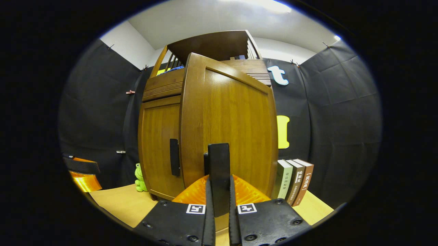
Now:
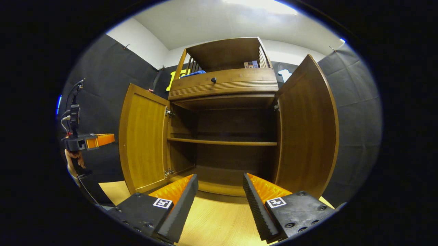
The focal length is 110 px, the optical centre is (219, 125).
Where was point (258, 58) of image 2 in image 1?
[246, 53]
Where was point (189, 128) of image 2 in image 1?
hidden
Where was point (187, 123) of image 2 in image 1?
hidden
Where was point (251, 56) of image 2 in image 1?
[238, 50]
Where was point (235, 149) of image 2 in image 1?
hidden
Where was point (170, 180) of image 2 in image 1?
[152, 191]
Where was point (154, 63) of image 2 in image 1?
[138, 63]
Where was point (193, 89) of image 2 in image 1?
[168, 87]
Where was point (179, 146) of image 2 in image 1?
hidden
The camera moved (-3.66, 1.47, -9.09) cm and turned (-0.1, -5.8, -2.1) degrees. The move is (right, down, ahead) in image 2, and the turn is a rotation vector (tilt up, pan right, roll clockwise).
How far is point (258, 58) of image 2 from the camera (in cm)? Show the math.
Match in image 1: (246, 53)
Lens distortion: too large to triangulate
Depth by eye ≈ 74.7 cm
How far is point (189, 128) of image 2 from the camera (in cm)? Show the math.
Match in image 1: hidden, so can't triangulate
Depth by eye ≈ 72.6 cm
